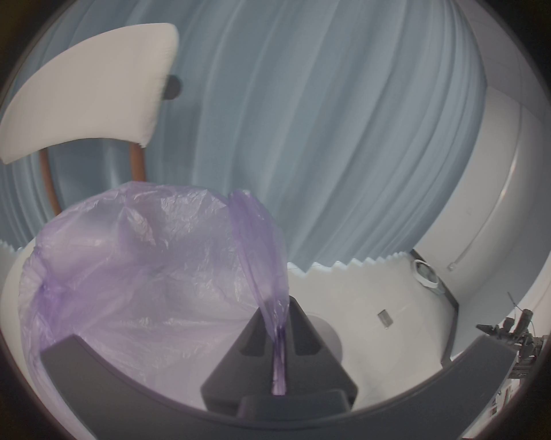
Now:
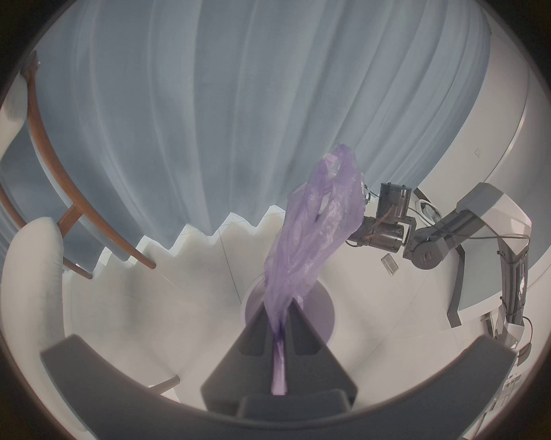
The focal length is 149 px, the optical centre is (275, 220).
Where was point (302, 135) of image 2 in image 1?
[323, 213]
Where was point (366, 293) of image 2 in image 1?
[365, 344]
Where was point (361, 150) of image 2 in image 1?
[365, 225]
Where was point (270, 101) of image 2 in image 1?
[311, 194]
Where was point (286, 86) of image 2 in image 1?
[324, 186]
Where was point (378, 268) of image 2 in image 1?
[376, 323]
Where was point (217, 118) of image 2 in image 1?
[272, 197]
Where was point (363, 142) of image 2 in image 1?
[367, 219]
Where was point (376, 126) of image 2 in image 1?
[378, 207]
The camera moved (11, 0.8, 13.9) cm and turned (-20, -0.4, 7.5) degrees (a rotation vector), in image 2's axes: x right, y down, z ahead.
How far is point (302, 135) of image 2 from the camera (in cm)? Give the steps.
Match in image 1: (323, 213)
Lens distortion: too large to triangulate
Estimated depth ≈ 45.4 cm
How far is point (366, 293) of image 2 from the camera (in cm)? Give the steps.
Match in image 1: (365, 344)
Lens distortion: too large to triangulate
Estimated depth ≈ 61.5 cm
